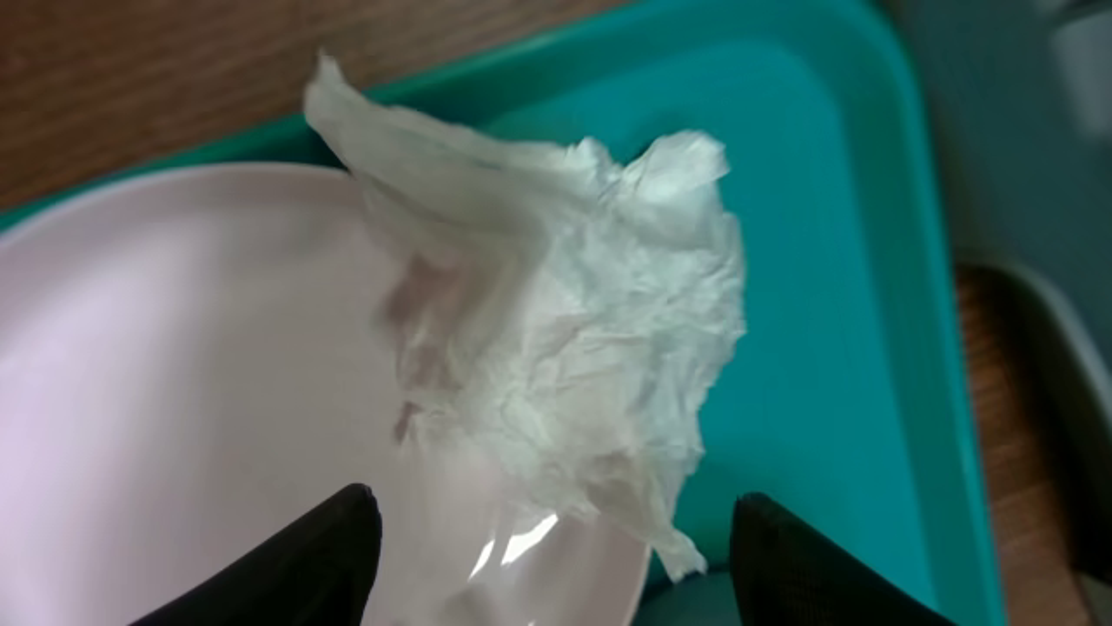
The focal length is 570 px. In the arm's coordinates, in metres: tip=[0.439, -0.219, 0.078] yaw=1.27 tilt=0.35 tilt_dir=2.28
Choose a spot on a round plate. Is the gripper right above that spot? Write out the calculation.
Round plate: at (202, 399)
Where the gripper would land: (517, 422)
Gap right in the image ≈ -0.079 m
Gap up in the image ≈ 0.004 m
Image right, in the arm's axes = (cos(yaw), sin(yaw)) = (cos(1.27), sin(1.27)) = (0.296, 0.955)
Image up, in the arm's axes = (-sin(yaw), cos(yaw)) = (-0.955, 0.296)
Move = gap right × image right + gap up × image up = -0.079 × (0.296, 0.955) + 0.004 × (-0.955, 0.296) = (-0.027, -0.074) m
New position = tip + move = (0.439, -0.219) + (-0.027, -0.074) = (0.412, -0.293) m
Distance to move = √((-0.027)² + (-0.074)²) = 0.079 m
Lined up (within 0.02 m)? 0.079 ≥ 0.02, so no
